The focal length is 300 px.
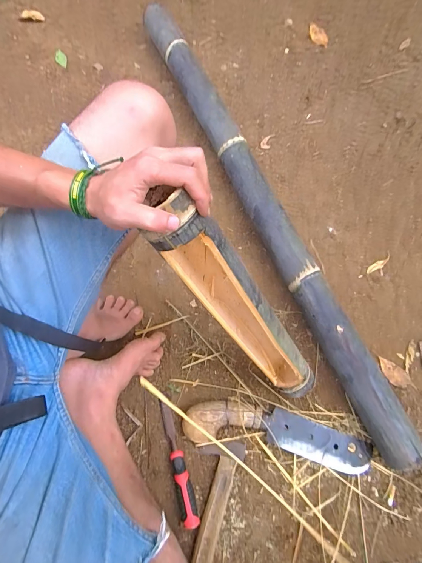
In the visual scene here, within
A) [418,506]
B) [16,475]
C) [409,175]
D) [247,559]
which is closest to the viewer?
[16,475]

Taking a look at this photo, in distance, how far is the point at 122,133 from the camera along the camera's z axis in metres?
0.407

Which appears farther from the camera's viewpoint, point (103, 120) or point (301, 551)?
point (301, 551)

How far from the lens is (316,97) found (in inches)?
36.33

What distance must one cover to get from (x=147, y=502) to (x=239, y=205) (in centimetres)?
65.4

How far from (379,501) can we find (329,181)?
0.740 metres

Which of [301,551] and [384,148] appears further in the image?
[384,148]

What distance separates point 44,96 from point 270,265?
0.836 m

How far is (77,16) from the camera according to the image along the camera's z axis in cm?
99.8

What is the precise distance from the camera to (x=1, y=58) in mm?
937

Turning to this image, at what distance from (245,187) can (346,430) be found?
576 millimetres

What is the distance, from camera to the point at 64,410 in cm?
42.9

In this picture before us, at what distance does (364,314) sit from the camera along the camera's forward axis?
0.725m

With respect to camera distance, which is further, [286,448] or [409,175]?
[409,175]

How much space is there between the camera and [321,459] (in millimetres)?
595

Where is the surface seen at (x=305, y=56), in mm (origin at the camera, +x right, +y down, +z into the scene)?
(299, -714, 973)

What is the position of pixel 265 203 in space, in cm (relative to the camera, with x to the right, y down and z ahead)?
(12.8, -18.1, 70.8)

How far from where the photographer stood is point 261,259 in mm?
759

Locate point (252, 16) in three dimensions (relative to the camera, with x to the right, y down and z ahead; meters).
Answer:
(0.139, -0.884, 1.021)

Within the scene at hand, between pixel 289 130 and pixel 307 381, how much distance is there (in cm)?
68.8

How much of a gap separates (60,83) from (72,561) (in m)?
1.118

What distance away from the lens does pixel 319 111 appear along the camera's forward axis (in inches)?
35.16

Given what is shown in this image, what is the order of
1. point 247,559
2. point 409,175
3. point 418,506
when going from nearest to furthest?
point 247,559 < point 418,506 < point 409,175
